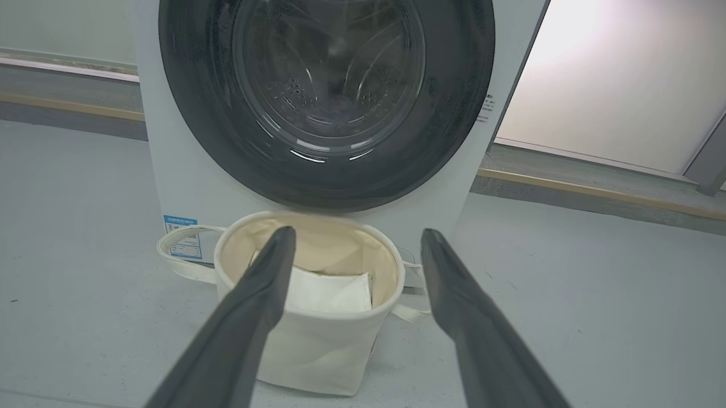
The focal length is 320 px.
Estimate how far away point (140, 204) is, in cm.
89.7
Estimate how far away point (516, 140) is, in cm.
162.0
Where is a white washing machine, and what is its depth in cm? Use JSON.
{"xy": [325, 85], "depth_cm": 53.3}
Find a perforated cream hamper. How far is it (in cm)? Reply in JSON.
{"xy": [319, 343], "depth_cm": 44.4}
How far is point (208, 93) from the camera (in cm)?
48.5
